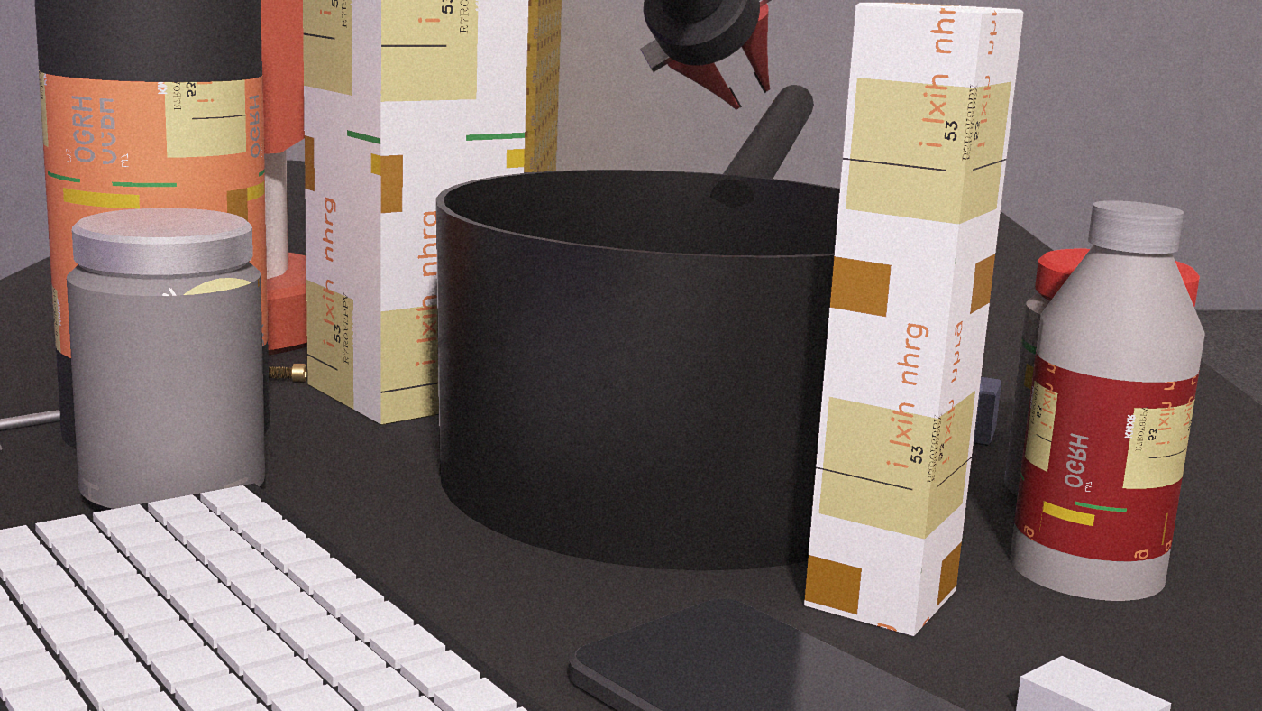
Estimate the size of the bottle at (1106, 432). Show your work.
Real size ≈ 13.9 cm
Endpoints: (1083, 596), (1140, 202)
Size in the image = sqrt((1140 - 1083)^2 + (596 - 202)^2) = 398 px
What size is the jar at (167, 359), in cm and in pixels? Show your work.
Real size ≈ 10.9 cm
Endpoints: (159, 208), (176, 496)
Size in the image = sqrt((176 - 159)^2 + (496 - 208)^2) = 289 px
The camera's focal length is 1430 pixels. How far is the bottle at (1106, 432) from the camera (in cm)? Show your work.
Distance = focal length * real size / size in the image = 1430 * 13.9 / 398 = 49.9 cm
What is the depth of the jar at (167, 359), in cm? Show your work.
Distance = focal length * real size / size in the image = 1430 * 10.9 / 289 = 53.9 cm
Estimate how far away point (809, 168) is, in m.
4.059
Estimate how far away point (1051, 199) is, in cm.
422.1
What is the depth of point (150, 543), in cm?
47.2
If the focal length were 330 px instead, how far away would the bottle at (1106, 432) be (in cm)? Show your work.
Distance = focal length * real size / size in the image = 330 * 13.9 / 398 = 11.5 cm
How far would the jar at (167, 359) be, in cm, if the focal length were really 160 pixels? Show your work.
Distance = focal length * real size / size in the image = 160 * 10.9 / 289 = 6.0 cm
